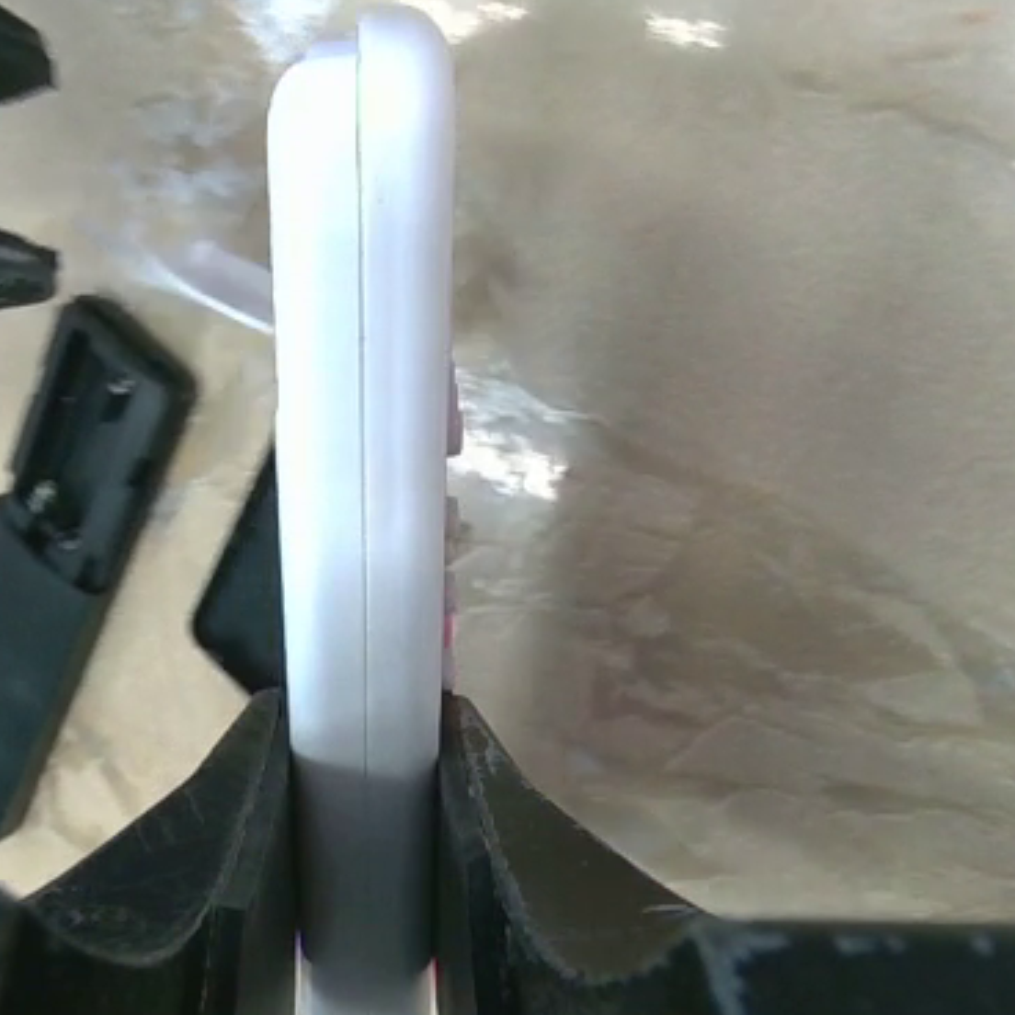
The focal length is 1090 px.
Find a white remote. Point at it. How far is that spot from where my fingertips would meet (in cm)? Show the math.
Where the fingertips would meet: at (367, 718), depth ≈ 14.9 cm
White remote: at (365, 108), depth ≈ 8.6 cm
Forward = object depth − fingertip depth = 8.6 − 14.9 = -6.3 cm
Right of the fingertips ≈ 0.0 cm
Down from the fingertips ≈ -5.6 cm
Straight-line distance = √(forward² + right² + down²) = √((-6.3)² + 0.0² + (-5.6)²) = 8.4 cm
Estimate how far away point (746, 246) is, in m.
0.16
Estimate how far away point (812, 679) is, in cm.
16.6
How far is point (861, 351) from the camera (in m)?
0.15
